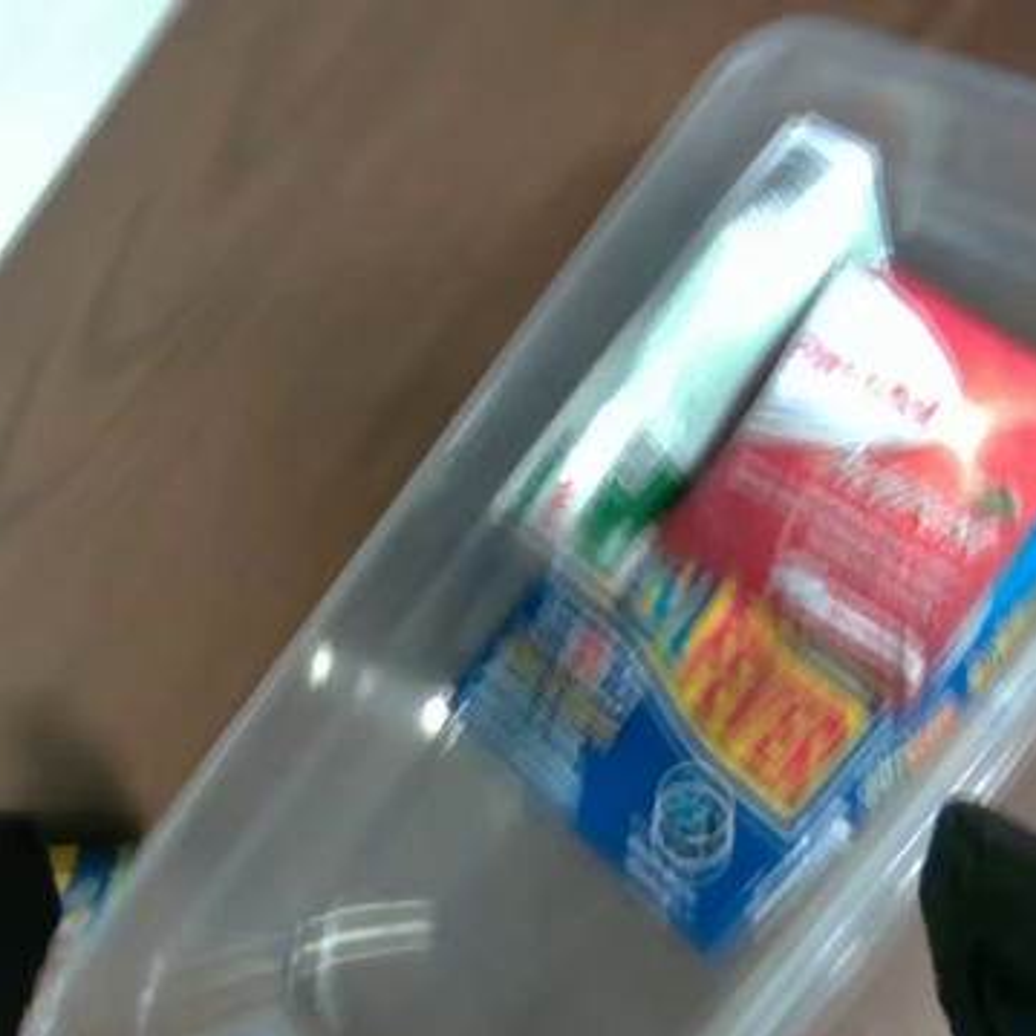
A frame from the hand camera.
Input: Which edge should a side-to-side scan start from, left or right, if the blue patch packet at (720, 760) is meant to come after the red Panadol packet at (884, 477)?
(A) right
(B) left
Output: (A)
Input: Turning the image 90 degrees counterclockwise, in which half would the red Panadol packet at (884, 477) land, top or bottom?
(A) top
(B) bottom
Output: (A)
